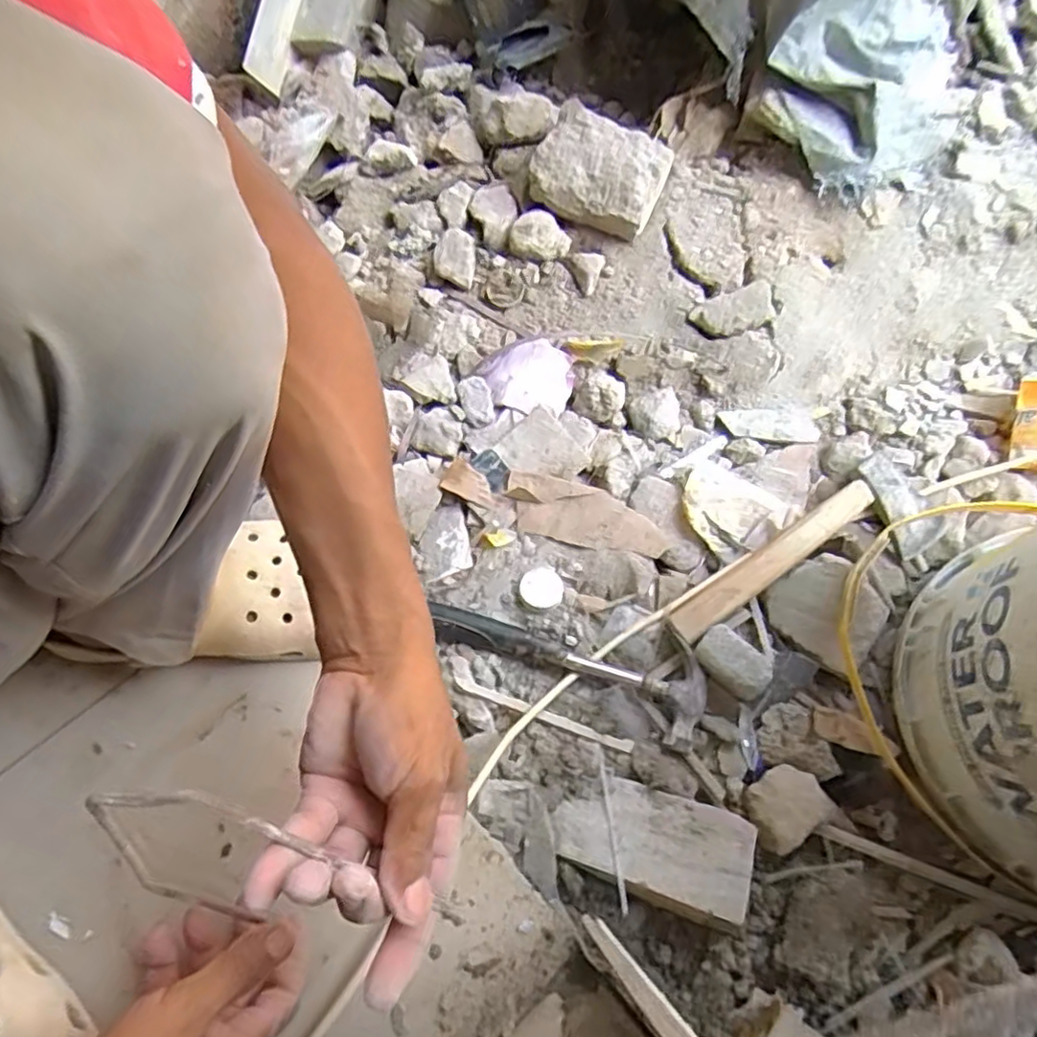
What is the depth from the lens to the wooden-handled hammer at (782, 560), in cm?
60.5
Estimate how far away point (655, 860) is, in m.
0.511
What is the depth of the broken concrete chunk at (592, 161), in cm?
73.2
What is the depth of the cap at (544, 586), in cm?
60.7
